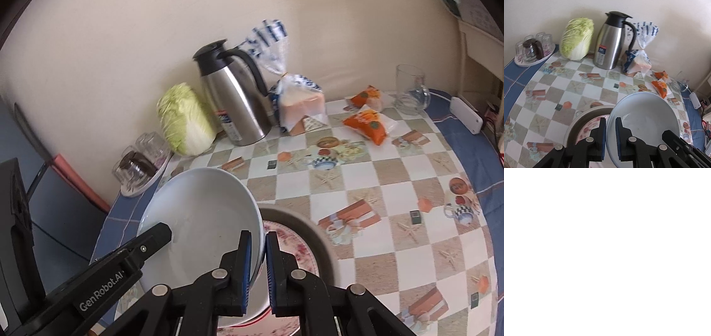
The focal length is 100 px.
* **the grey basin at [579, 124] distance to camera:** 21.6 cm
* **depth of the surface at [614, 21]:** 34.3 cm
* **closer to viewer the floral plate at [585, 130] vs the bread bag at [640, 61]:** The floral plate
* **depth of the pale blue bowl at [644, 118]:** 14.5 cm
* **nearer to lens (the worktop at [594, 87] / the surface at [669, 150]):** The surface at [669, 150]
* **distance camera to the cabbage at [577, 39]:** 37.0 cm
